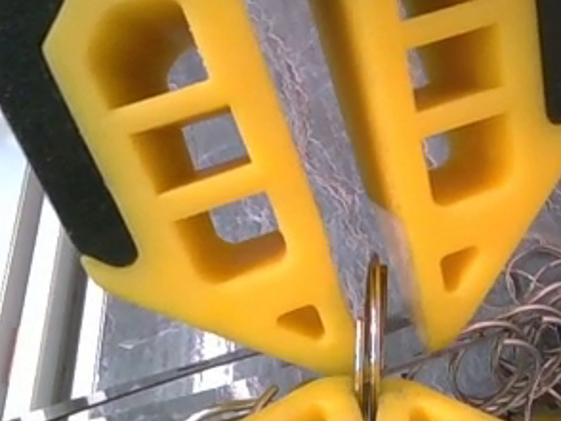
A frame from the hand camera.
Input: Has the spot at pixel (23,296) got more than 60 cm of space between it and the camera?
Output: nope
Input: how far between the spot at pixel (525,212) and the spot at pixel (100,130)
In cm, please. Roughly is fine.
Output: My estimate is 5 cm.
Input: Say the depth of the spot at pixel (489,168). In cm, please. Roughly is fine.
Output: I'd say 9 cm.
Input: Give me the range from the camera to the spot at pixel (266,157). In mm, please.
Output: Maybe 82 mm.
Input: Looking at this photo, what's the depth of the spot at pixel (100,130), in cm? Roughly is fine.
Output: The camera is 8 cm from the spot at pixel (100,130).
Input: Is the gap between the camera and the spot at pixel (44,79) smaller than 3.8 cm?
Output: nope
